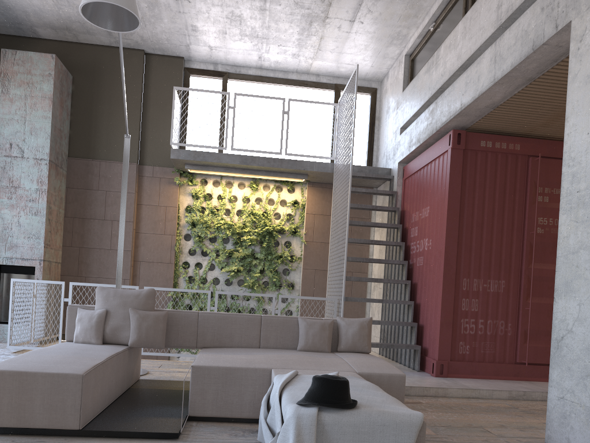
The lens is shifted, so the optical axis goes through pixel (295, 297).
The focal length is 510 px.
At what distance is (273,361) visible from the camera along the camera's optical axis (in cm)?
418

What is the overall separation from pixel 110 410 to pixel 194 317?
1.36 metres

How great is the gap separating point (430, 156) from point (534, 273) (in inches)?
82.3

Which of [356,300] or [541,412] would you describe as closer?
[541,412]

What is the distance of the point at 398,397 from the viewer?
4.00 meters

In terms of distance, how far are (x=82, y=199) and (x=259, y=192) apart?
10.1 ft

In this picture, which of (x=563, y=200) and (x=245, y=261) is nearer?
(x=563, y=200)

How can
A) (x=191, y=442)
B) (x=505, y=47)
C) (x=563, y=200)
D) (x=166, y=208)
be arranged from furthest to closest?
(x=166, y=208) → (x=505, y=47) → (x=563, y=200) → (x=191, y=442)

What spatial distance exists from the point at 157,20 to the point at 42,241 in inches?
152

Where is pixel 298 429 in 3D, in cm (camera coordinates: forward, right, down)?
(233, 1, 61)

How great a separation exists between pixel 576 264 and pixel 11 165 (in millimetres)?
7866

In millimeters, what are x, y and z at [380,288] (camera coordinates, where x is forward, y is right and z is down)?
(8749, 1482, -156)

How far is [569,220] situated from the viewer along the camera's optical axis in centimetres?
376

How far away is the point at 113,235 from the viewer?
877 cm

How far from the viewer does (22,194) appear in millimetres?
7841

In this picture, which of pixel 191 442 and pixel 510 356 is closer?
pixel 191 442

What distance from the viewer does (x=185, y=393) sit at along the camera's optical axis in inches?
184

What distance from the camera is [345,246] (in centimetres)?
708

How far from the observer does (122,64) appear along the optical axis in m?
4.82

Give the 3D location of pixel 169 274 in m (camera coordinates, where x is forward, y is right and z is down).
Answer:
(9.00, -2.23, -0.41)

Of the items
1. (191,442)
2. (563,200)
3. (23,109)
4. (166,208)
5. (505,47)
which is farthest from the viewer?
(166,208)

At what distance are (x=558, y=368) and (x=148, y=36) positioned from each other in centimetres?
796

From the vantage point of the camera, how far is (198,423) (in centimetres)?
383
